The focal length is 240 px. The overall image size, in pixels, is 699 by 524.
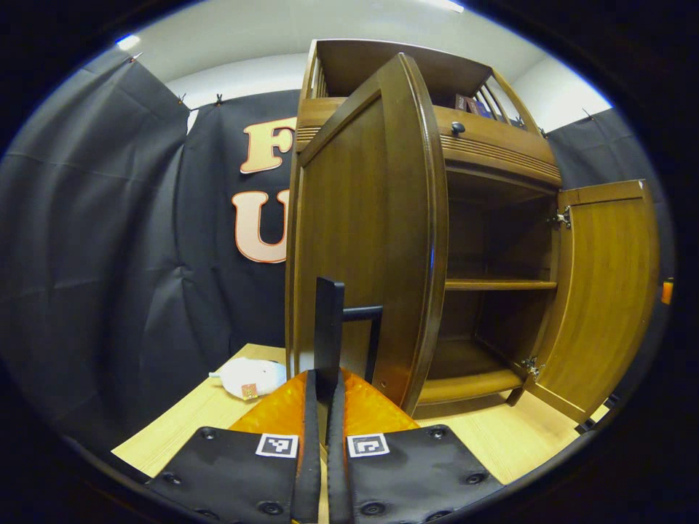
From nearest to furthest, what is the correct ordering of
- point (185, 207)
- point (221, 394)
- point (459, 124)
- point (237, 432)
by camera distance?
1. point (237, 432)
2. point (459, 124)
3. point (221, 394)
4. point (185, 207)

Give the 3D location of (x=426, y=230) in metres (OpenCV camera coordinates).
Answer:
(0.041, -0.019, 0.118)

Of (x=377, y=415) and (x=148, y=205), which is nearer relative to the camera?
(x=377, y=415)

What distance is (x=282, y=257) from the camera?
850mm

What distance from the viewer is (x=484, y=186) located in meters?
0.451

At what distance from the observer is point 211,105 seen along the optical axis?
80.8cm

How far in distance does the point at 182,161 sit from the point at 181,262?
1.768 feet

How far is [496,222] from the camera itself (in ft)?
2.097

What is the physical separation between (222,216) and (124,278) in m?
0.494

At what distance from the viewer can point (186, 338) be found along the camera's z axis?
2.474 feet

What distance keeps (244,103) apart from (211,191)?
570 mm

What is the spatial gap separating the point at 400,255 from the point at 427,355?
0.068 meters

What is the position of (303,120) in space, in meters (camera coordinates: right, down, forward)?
(-0.073, -0.287, 0.338)

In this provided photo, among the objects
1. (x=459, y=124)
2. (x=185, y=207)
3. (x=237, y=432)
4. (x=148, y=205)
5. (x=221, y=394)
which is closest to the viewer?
(x=237, y=432)

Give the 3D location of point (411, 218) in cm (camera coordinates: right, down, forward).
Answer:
(3.6, -2.8, 12.8)

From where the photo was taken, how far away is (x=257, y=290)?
869mm

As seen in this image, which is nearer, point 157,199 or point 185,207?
point 157,199

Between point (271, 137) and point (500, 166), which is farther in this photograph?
point (271, 137)

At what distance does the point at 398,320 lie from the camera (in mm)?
133

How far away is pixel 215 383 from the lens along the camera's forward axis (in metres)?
0.494

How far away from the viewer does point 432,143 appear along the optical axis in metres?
0.115

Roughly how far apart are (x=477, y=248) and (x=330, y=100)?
642 millimetres

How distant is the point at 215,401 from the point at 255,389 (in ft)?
0.384
